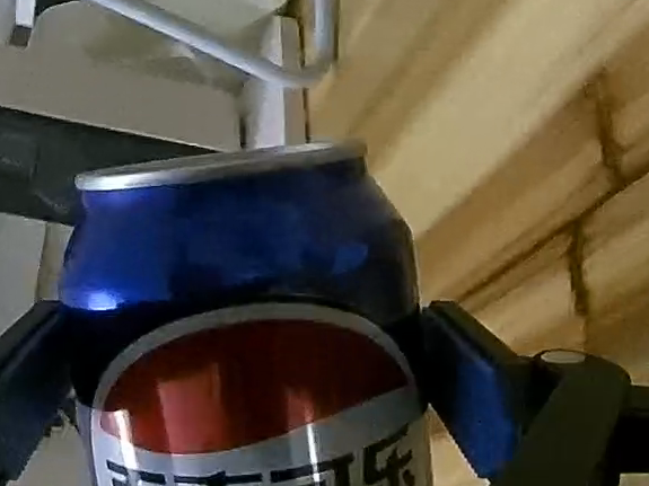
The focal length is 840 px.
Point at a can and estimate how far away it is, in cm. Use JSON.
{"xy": [238, 294], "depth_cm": 11.4}
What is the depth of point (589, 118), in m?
0.255
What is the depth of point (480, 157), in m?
0.328
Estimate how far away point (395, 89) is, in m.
0.438
